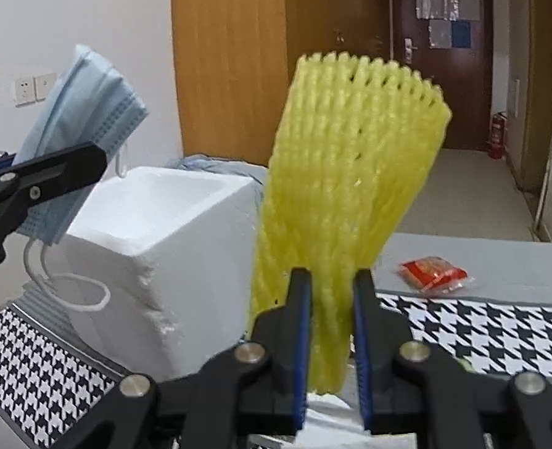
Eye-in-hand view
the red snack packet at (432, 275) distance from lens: 42 centimetres.
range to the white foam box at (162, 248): 28 centimetres.
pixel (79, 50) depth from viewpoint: 14 centimetres.
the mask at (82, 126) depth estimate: 15 centimetres.
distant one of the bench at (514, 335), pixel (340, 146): The bench at (514, 335).
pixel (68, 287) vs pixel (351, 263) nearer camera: Pixel (351, 263).
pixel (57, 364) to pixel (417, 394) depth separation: 29 centimetres.
